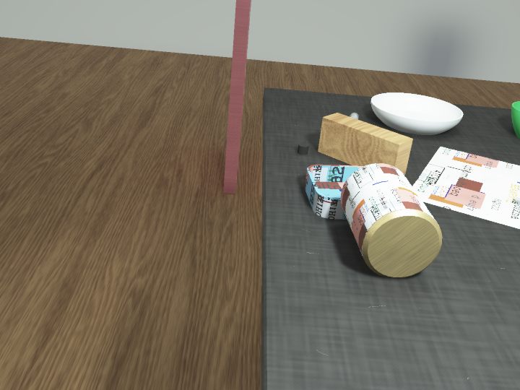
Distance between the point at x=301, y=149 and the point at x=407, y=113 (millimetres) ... 293
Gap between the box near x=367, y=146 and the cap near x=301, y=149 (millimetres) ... 16
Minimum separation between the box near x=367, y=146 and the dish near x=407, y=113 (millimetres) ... 127
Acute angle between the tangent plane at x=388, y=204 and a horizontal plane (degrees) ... 25
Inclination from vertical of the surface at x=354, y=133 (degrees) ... 1
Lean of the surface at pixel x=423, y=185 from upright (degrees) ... 90
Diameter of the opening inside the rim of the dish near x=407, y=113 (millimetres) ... 144
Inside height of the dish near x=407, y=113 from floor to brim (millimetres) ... 25
